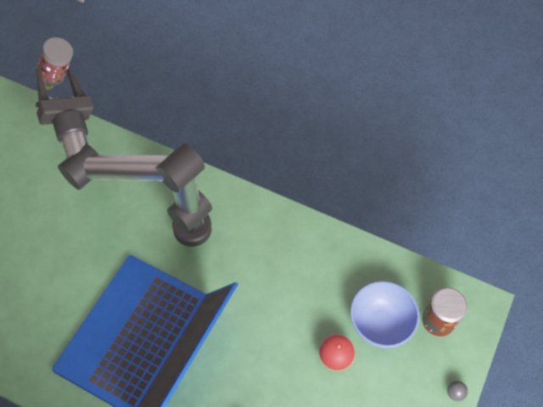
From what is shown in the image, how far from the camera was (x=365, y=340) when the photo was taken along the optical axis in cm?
164.1

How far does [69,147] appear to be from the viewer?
5.340 feet

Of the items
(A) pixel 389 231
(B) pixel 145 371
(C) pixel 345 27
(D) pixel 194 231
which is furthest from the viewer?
(C) pixel 345 27

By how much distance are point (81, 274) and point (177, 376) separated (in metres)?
0.404

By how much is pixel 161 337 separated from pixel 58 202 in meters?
0.418

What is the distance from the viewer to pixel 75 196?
6.003 ft

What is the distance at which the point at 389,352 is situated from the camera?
5.513ft

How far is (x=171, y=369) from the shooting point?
1.547 meters

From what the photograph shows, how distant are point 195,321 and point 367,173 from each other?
3.964ft

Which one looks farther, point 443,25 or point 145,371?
point 443,25

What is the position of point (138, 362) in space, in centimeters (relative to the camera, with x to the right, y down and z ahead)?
(-27.7, 33.2, 164.2)

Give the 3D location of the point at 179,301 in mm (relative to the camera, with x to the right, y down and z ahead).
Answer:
(-200, 213, 1707)

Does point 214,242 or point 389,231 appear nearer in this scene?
point 214,242

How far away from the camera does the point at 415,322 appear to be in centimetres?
166.5

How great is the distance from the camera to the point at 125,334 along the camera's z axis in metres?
1.669

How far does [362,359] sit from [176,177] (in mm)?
559

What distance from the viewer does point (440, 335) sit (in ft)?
5.530
